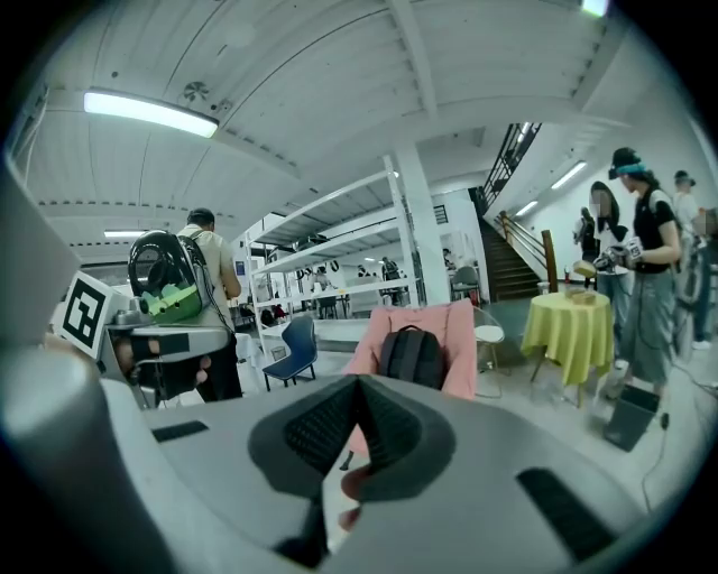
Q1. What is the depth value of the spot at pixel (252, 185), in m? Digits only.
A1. 2.19

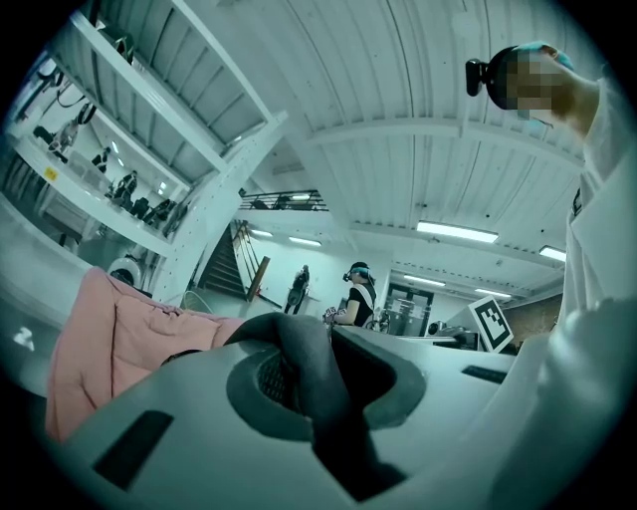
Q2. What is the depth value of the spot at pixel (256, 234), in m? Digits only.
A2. 5.25

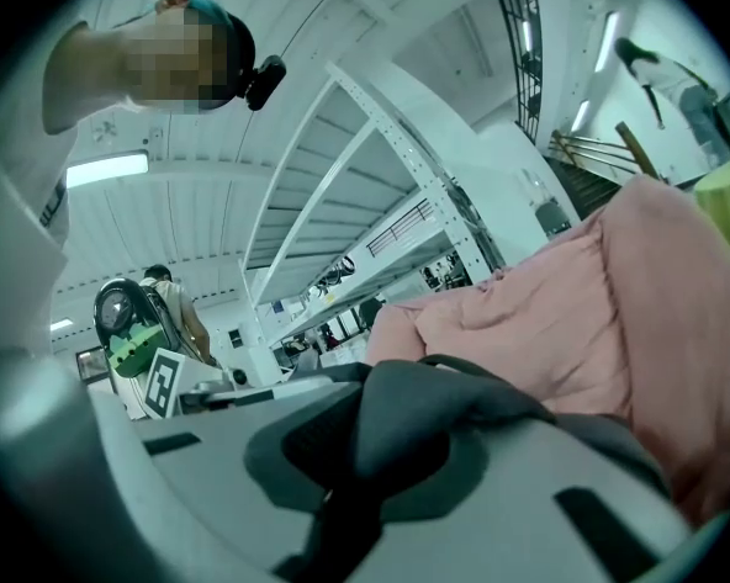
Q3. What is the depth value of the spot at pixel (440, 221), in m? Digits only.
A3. 0.45

